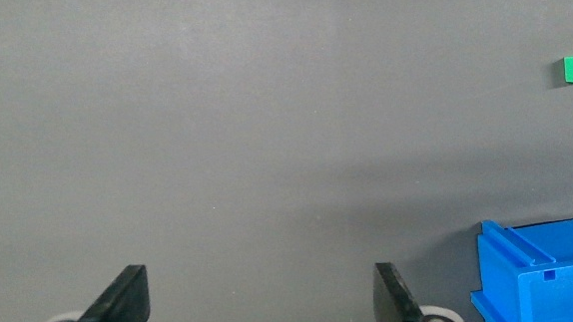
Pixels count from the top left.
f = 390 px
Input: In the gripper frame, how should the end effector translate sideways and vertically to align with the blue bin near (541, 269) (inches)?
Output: 11.9 inches to the right, 4.2 inches down
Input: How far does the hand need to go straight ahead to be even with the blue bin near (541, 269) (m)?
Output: 0.268 meters
